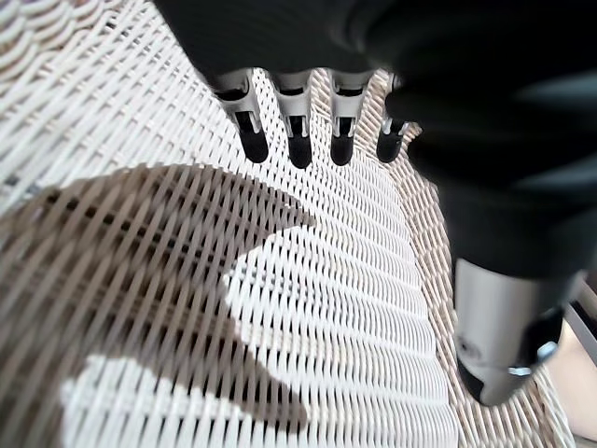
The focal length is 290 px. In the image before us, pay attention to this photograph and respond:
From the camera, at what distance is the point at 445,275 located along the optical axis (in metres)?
0.242

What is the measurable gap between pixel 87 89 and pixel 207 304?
0.105 metres

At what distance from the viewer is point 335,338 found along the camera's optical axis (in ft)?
0.534

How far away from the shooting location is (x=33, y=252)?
91 millimetres

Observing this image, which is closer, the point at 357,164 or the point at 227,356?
the point at 227,356

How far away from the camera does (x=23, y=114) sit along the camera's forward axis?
0.341ft

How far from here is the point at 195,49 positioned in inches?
2.88

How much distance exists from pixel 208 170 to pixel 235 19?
9.8 cm

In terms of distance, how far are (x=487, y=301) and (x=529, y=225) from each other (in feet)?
0.070

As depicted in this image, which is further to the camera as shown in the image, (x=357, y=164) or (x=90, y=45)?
(x=357, y=164)

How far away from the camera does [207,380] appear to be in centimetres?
10.9

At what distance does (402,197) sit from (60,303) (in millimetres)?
287

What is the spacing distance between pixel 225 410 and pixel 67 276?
71 mm

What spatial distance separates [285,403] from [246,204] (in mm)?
100

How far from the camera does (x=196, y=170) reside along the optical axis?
0.483 ft

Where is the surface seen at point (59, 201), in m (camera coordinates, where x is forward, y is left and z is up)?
(0.101, 0.085, 0.014)

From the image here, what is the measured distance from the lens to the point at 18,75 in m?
0.106

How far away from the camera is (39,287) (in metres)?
0.089

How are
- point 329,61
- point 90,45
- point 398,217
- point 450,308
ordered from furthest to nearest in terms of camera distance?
point 398,217, point 450,308, point 90,45, point 329,61

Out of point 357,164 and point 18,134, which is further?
point 357,164

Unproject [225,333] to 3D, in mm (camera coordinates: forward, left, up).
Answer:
(121, 33, -38)

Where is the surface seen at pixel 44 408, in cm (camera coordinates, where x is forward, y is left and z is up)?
(7.9, 7.1, -4.6)

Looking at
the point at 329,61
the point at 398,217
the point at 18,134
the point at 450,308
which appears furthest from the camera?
the point at 398,217
